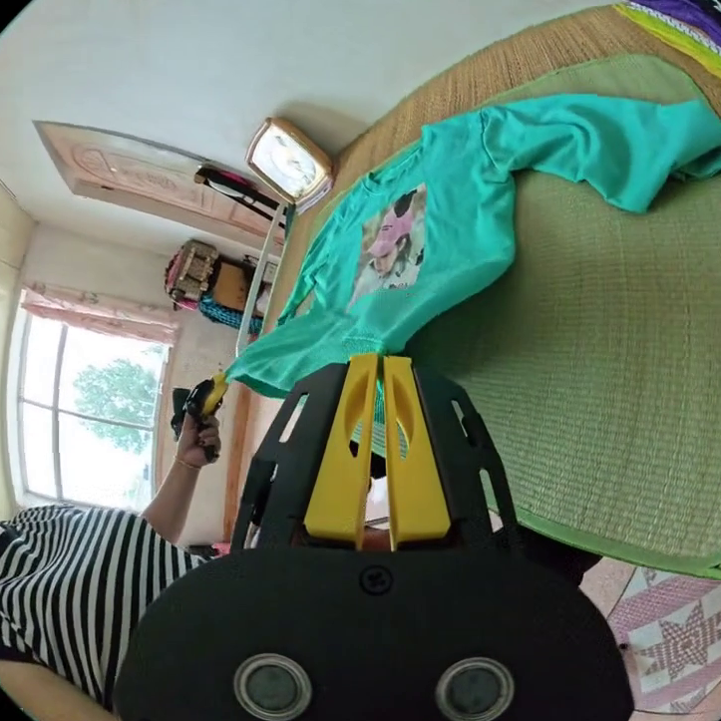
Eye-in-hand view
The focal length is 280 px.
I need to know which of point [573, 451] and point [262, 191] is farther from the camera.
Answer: point [262, 191]
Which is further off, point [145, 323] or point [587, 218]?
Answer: point [145, 323]
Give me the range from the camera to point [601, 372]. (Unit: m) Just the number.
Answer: 0.220
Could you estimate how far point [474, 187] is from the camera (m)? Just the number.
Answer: 0.410
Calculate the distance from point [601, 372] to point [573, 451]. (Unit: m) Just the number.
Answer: 0.086
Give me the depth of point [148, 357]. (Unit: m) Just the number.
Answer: 2.662
